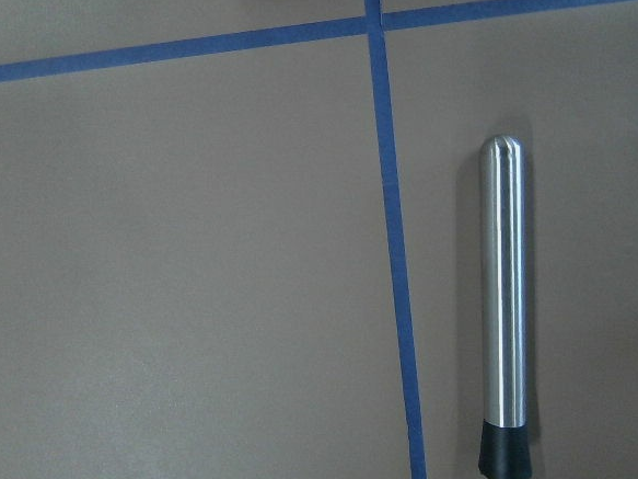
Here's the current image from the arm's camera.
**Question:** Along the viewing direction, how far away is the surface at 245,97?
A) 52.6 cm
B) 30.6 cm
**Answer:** B)

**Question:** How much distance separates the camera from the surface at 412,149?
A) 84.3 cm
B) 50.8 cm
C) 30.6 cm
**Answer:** C)

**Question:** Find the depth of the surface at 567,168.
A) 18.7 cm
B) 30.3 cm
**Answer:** B)

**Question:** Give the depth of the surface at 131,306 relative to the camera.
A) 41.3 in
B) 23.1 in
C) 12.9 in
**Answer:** C)

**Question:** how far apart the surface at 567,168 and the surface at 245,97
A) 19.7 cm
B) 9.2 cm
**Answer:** A)

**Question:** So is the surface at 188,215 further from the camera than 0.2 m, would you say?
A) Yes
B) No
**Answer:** A)

